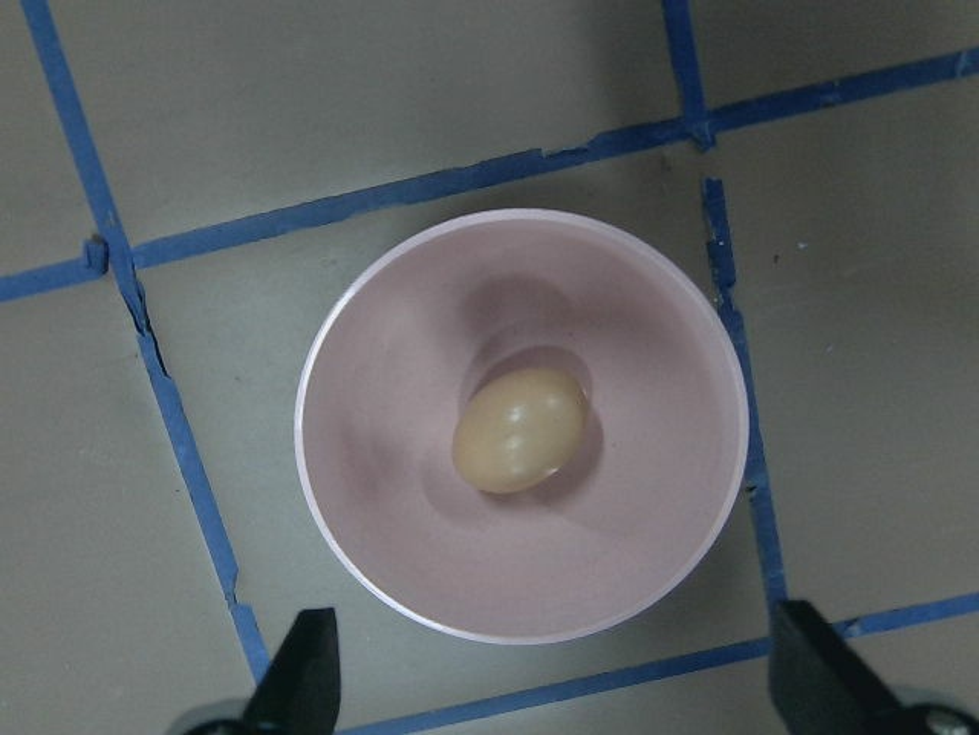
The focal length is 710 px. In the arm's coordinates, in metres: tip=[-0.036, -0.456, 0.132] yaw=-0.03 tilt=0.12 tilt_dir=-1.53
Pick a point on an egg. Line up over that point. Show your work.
Egg: at (522, 427)
Spot straight below the gripper: (525, 470)
Gap right in the picture ≈ -0.001 m
Gap up in the picture ≈ 0.015 m
Picture right, in the arm's axes = (cos(yaw), sin(yaw)) = (cos(-0.03), sin(-0.03)) = (1.000, -0.030)
Picture up, in the arm's axes = (-sin(yaw), cos(yaw)) = (0.030, 1.000)
Move = gap right × picture right + gap up × picture up = -0.001 × (1.000, -0.030) + 0.015 × (0.030, 1.000) = (-0.001, 0.015) m
Target = tip + move = (-0.036, -0.456) + (-0.001, 0.015) = (-0.037, -0.441) m
Distance to move = √((-0.001)² + 0.015²) = 0.015 m
Lined up already (within 0.02 m)? 0.015 < 0.02, so yes
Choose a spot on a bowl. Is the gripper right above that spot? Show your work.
Bowl: at (487, 294)
Spot straight below the gripper: (525, 470)
Gap right in the picture ≈ -0.013 m
Gap up in the picture ≈ 0.061 m
Picture right, in the arm's axes = (cos(yaw), sin(yaw)) = (cos(-0.03), sin(-0.03)) = (1.000, -0.030)
Picture up, in the arm's axes = (-sin(yaw), cos(yaw)) = (0.030, 1.000)
Move = gap right × picture right + gap up × picture up = -0.013 × (1.000, -0.030) + 0.061 × (0.030, 1.000) = (-0.011, 0.061) m
Target = tip + move = (-0.036, -0.456) + (-0.011, 0.061) = (-0.047, -0.395) m
Distance to move = √((-0.011)² + 0.061²) = 0.062 m
Lined up (within 0.02 m)? 0.062 ≥ 0.02, so no
